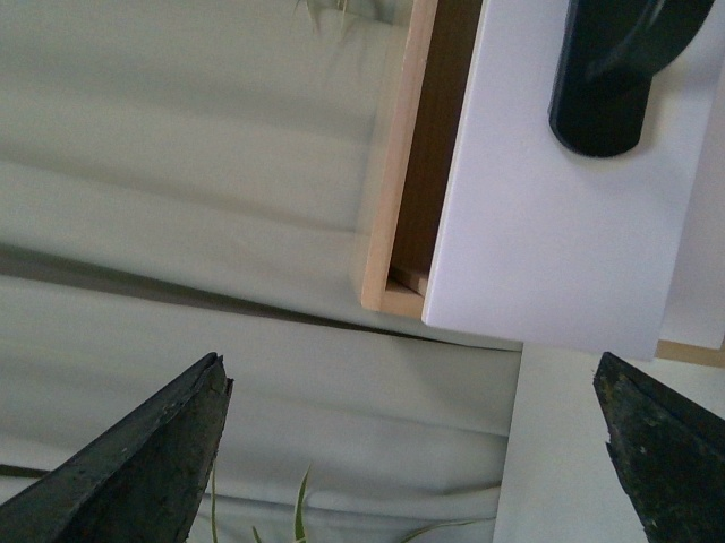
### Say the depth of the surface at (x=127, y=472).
6.5 cm

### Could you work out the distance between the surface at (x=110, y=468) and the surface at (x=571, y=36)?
15.7 cm

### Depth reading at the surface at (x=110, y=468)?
6.5 cm

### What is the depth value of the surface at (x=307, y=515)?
45.6 cm

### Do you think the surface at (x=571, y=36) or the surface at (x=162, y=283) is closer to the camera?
the surface at (x=571, y=36)

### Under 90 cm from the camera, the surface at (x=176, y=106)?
yes

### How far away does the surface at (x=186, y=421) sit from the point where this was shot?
8.0 cm

